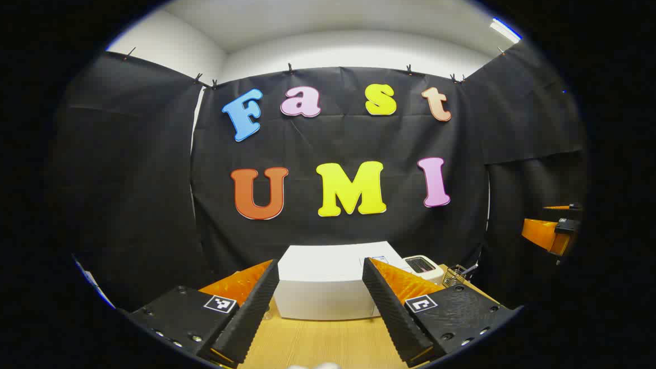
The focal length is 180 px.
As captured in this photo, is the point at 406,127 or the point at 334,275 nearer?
the point at 334,275

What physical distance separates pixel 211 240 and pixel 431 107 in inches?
59.49

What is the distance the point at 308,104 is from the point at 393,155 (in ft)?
1.764

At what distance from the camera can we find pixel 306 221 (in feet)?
2.693

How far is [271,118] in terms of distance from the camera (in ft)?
2.765

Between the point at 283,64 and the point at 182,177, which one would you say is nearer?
the point at 182,177

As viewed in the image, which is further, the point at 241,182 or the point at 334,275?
the point at 241,182

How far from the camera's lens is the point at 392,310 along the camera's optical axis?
71mm

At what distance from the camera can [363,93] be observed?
86.1 centimetres

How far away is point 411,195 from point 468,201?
1.173 feet

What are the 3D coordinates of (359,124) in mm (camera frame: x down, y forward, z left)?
(-344, 854, -163)

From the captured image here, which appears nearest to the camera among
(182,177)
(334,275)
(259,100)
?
(334,275)

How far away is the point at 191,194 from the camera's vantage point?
74.6 centimetres

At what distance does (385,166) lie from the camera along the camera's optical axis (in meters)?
0.850

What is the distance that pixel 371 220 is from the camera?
83.6 cm

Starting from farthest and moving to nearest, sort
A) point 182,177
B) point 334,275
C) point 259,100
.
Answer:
point 259,100
point 182,177
point 334,275

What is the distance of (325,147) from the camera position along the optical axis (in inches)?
33.24

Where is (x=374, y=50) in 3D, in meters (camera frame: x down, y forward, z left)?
(-1.068, 0.893, -0.331)

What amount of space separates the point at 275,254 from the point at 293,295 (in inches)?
17.64

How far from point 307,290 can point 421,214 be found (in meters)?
0.697

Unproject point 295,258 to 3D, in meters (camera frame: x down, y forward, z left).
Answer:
(0.264, 0.510, 0.101)

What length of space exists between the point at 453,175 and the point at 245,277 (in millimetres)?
1042

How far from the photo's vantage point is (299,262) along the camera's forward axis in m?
0.482
